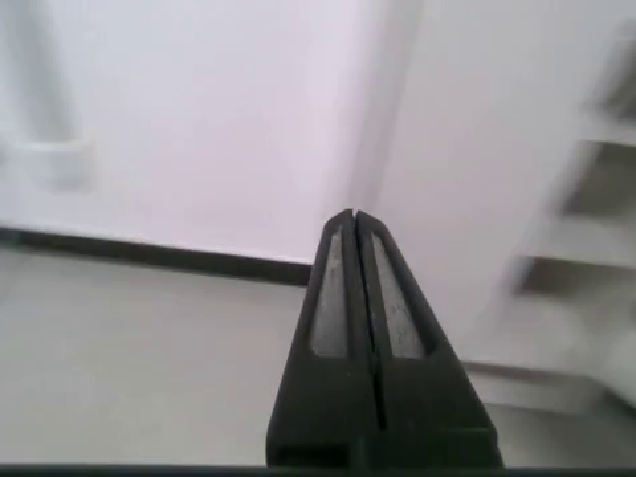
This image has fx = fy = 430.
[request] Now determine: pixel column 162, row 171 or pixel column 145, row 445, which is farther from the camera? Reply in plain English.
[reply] Of pixel column 162, row 171 and pixel column 145, row 445, the more remote from the camera is pixel column 162, row 171.
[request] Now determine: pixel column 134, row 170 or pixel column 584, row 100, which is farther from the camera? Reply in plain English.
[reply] Of pixel column 134, row 170 and pixel column 584, row 100, the more remote from the camera is pixel column 134, row 170.
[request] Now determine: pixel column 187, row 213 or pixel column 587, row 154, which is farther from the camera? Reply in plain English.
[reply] Of pixel column 187, row 213 and pixel column 587, row 154, the more remote from the camera is pixel column 187, row 213.
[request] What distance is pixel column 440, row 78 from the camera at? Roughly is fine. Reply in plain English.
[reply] Along the camera's viewing axis, pixel column 440, row 78 is 51 cm out.
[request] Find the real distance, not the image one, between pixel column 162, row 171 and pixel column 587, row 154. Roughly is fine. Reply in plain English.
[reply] Measured in 3D, the distance from pixel column 162, row 171 to pixel column 587, row 154 is 79 cm.
